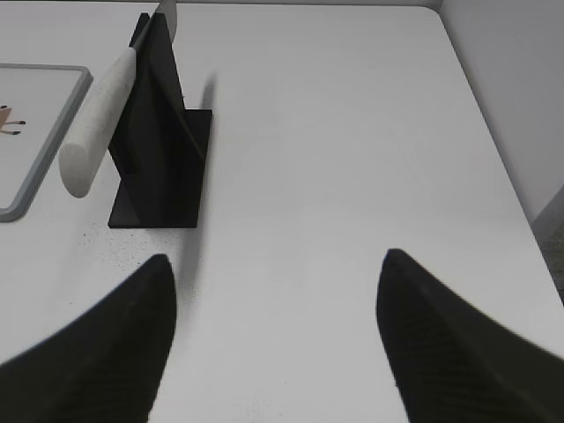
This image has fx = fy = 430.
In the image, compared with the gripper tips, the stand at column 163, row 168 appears higher.
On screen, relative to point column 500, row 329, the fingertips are higher.
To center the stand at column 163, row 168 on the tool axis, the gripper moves 10cm left and 6cm down.
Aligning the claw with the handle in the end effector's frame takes 11cm left and 1cm up.
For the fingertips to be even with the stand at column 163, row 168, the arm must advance 26cm.
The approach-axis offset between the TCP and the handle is 16cm.
